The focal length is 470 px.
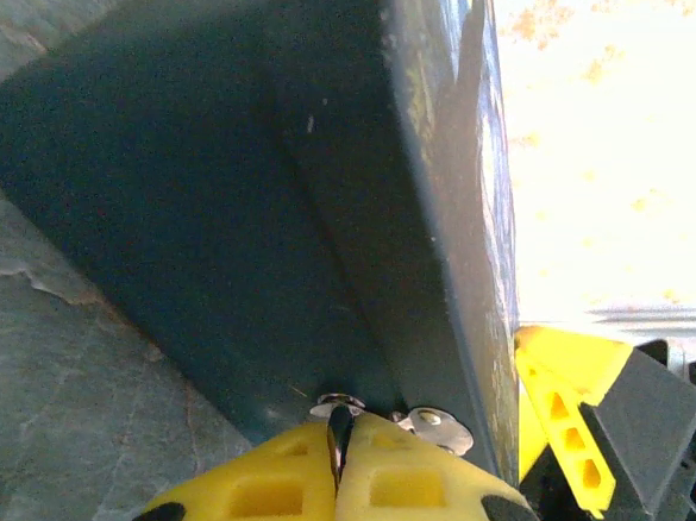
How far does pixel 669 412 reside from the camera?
0.159 metres

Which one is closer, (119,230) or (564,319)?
(119,230)

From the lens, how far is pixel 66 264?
0.091 meters

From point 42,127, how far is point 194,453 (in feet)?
0.291

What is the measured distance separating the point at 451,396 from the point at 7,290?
8.2cm

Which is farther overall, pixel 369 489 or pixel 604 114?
pixel 604 114

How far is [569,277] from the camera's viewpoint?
2.574ft

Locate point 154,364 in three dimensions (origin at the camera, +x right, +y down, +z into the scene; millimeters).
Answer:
(-46, 25, 110)

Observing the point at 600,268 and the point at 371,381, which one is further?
the point at 600,268

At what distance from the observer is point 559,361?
0.166 meters

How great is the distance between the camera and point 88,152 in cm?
6.6

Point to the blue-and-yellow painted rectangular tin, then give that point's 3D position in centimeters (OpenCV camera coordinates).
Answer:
(321, 199), at (-0.3, -0.8, 5.9)

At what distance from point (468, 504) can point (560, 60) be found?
0.541m

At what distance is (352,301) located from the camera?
0.239 feet

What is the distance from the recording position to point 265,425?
0.128 meters

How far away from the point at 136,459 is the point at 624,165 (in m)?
0.647

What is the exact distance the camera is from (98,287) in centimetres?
9.6

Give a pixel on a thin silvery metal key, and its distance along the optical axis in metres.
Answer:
[338,408], 0.094 metres

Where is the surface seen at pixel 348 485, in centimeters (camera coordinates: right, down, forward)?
(0.0, 3.2, 6.5)
